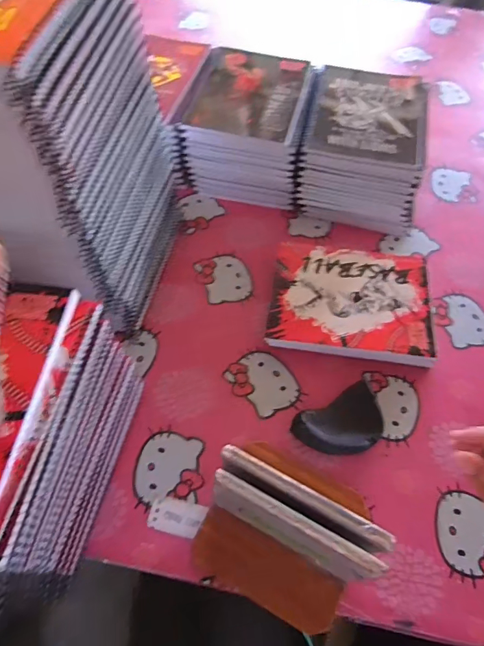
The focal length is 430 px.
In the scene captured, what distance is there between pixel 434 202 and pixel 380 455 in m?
0.414

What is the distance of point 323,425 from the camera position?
0.471 metres

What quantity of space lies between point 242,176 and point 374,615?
55.1cm

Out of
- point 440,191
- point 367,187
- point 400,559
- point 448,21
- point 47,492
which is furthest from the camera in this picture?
point 448,21

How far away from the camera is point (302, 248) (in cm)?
57.1

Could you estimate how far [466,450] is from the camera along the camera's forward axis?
1.037ft

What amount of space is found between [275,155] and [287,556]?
47.9cm

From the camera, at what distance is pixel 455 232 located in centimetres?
63.5

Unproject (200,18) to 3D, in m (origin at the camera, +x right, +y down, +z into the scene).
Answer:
(-0.089, -0.659, 0.940)

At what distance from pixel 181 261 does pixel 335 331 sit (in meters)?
0.236

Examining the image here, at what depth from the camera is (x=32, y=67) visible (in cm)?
25.6

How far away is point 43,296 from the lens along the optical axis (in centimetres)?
35.0

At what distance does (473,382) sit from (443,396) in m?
0.046

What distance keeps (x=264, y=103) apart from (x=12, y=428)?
51.2 centimetres

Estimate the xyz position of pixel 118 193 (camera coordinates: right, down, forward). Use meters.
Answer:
(-0.119, -0.125, 0.418)

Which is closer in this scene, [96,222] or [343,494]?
[96,222]

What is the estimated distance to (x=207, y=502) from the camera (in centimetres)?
44.6

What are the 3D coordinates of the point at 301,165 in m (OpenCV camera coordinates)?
(0.080, -0.211, 0.577)

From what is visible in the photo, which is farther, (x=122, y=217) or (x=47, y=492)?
(x=122, y=217)

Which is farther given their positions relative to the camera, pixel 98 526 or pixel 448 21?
pixel 448 21

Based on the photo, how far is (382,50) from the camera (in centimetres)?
94.7

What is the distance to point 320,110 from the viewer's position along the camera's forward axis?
1.937ft

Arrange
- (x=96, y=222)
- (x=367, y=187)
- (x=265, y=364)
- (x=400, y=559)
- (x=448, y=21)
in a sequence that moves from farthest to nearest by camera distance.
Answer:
(x=448, y=21)
(x=367, y=187)
(x=265, y=364)
(x=400, y=559)
(x=96, y=222)
